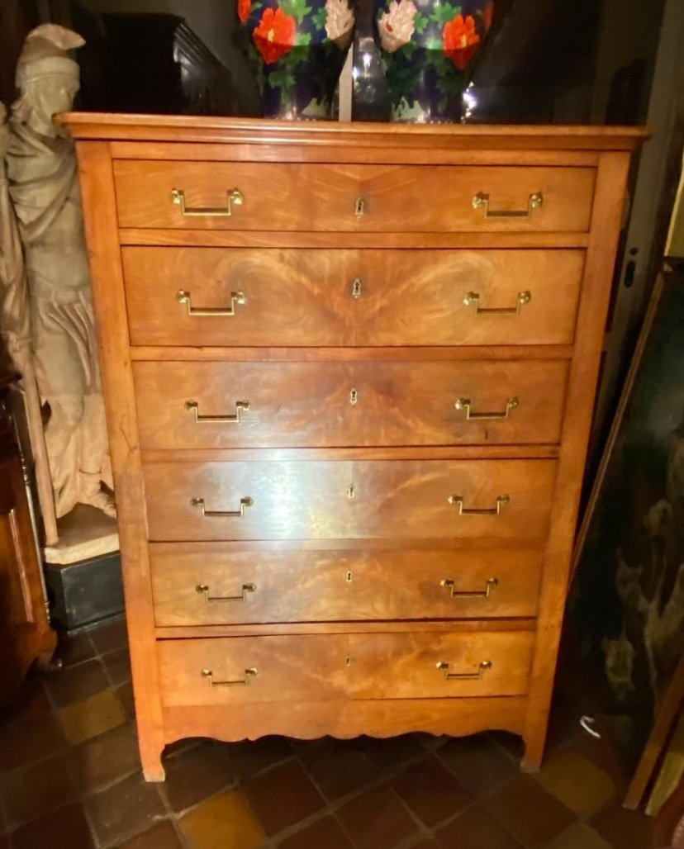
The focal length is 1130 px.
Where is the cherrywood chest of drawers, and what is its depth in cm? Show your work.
Position in the image: (349, 415)
Endpoints: (334, 730), (359, 129)
Size in the image = sqrt((359 - 334)^2 + (730 - 129)^2) = 602 px
Real size ≈ 120.1 cm
Distance from the camera = focal length * real size / size in the image = 1130 * 120.1 / 602 = 225.4 cm
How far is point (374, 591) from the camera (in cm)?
240.8
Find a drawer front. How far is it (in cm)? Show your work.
Position in the image: (352, 197)
Endpoints: (117, 193), (590, 201)
Size in the image = sqrt((590 - 117)^2 + (201 - 193)^2) = 473 px
Real size ≈ 88.6 cm
Distance from the camera = focal length * real size / size in the image = 1130 * 88.6 / 473 = 211.7 cm
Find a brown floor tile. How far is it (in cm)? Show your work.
Position in the image: (282, 796)
Endpoints: (249, 804), (315, 789)
Size in the image = sqrt((315 - 249)^2 + (804 - 789)^2) = 68 px
Real size ≈ 15.2 cm
Distance from the camera = focal length * real size / size in the image = 1130 * 15.2 / 68 = 252.6 cm
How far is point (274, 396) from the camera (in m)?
2.233
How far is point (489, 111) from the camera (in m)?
2.646
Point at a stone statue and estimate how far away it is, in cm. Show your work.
Position in the image: (58, 268)
Endpoints: (37, 27), (82, 503)
Size in the image = sqrt((82 - 37)^2 + (503 - 27)^2) = 478 px
Real size ≈ 114.4 cm
Distance from the camera = focal length * real size / size in the image = 1130 * 114.4 / 478 = 270.4 cm
